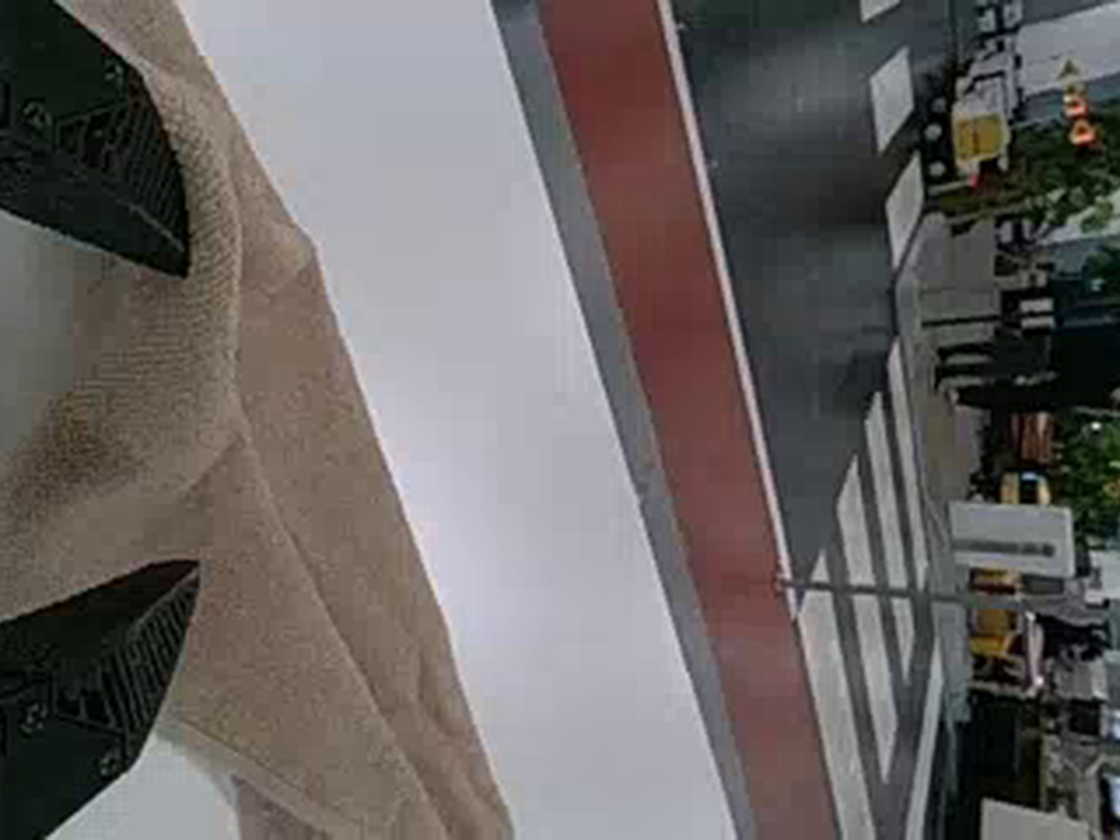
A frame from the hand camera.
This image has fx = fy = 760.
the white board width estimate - 57cm.
